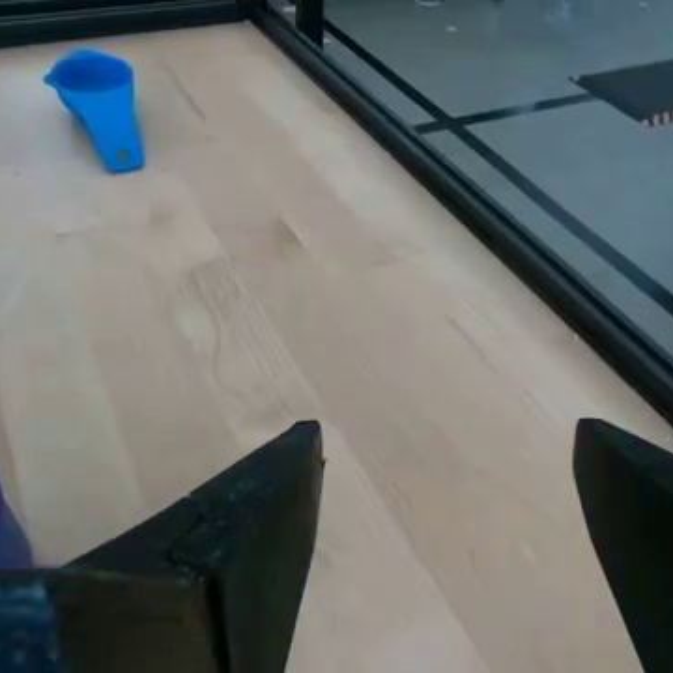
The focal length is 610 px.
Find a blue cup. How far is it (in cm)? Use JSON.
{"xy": [92, 77], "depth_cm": 48.0}
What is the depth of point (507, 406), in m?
0.322
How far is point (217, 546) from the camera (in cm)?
6.2
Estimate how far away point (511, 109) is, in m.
2.485
